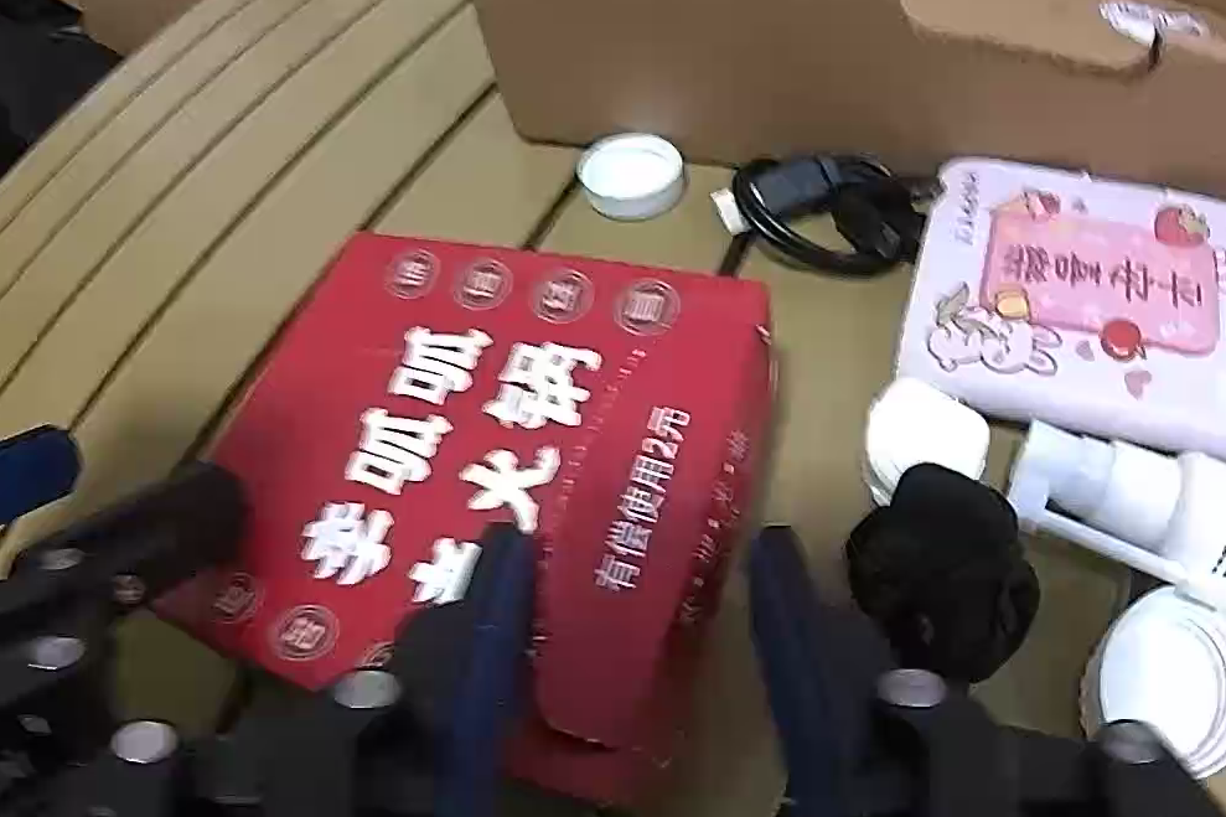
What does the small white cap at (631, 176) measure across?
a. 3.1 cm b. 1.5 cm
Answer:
a
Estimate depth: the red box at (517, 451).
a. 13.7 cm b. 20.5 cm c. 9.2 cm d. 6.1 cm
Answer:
a
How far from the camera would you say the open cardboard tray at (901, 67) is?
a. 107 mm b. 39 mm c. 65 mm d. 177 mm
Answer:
d
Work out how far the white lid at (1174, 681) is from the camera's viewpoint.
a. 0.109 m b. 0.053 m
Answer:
a
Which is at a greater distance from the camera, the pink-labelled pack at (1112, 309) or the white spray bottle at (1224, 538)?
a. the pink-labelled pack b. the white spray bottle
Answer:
a
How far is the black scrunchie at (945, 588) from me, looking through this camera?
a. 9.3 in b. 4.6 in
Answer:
b
